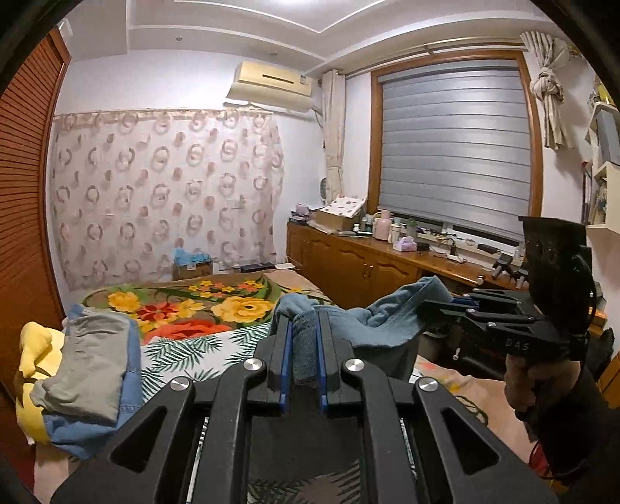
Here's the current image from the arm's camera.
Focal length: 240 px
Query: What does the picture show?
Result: A gripper holds a blue-grey cloth over a bed with floral and leafy bedding, in a bedroom with a wooden cabinet along the window.
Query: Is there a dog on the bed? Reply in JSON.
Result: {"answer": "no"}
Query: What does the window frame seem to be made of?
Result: The window frame seems to be made of wood.
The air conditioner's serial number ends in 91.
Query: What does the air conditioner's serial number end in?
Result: The air conditioner's serial number ends in 91.
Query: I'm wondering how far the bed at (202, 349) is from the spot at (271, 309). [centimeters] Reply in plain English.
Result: distance from the spot at (271, 309) to the bed at (202, 349) is roughly 72.2 cm
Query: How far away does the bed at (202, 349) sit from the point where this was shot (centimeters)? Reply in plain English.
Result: The distance between the camera and the bed at (202, 349) comes out to 44.1 cm.
